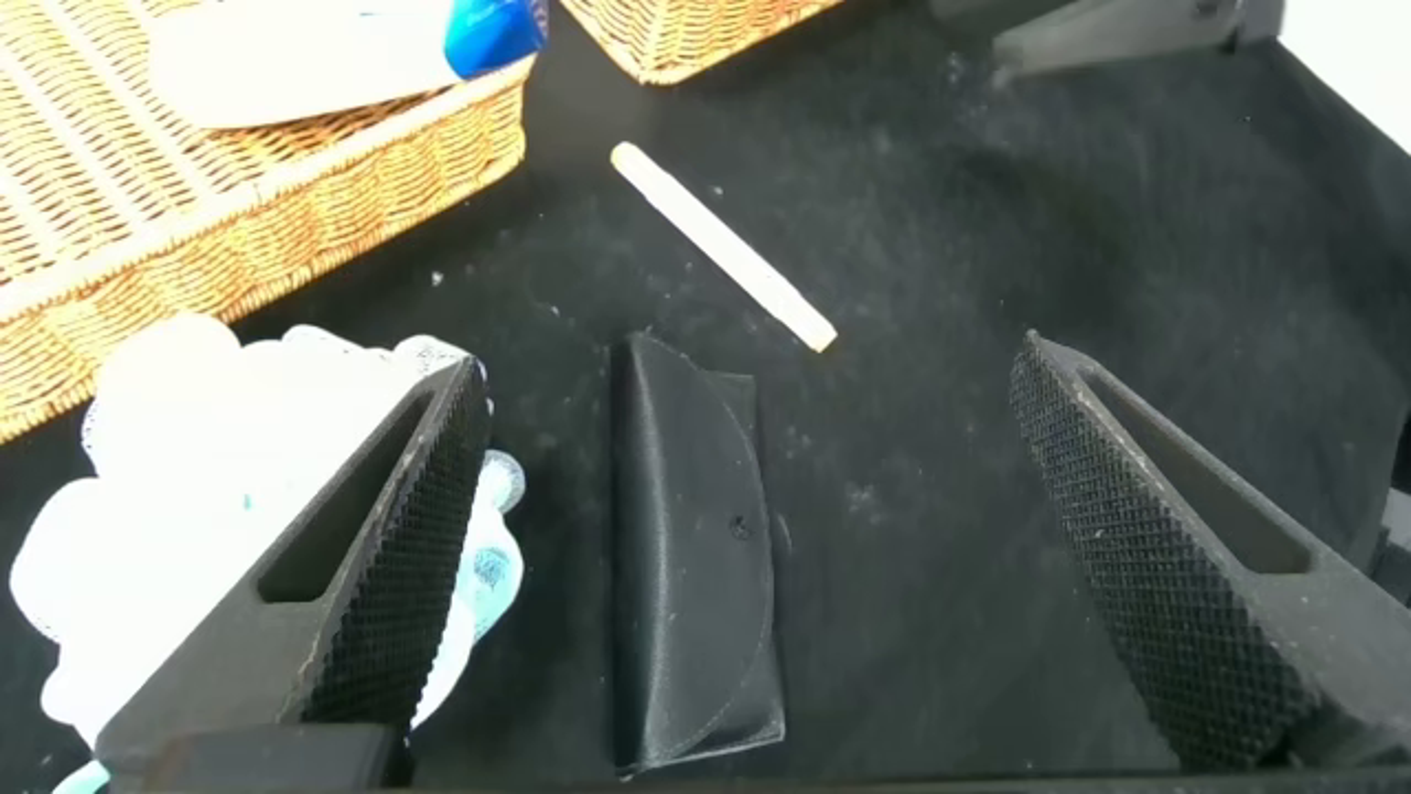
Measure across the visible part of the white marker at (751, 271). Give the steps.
Actual span ≈ 15.7 cm
Endpoints: (615, 147), (830, 343)
Span in pixels = √((830 − 615)² + (343 − 147)²) = 291 px
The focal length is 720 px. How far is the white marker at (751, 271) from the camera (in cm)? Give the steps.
Depth = focal length × actual span ÷ span in pixels = 720 × 15.7 ÷ 291 = 38.8 cm
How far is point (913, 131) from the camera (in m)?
0.457
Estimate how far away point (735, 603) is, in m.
0.278
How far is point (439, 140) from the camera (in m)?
0.311
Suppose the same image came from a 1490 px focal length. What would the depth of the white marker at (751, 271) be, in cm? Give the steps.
Depth = focal length × actual span ÷ span in pixels = 1490 × 15.7 ÷ 291 = 80.4 cm
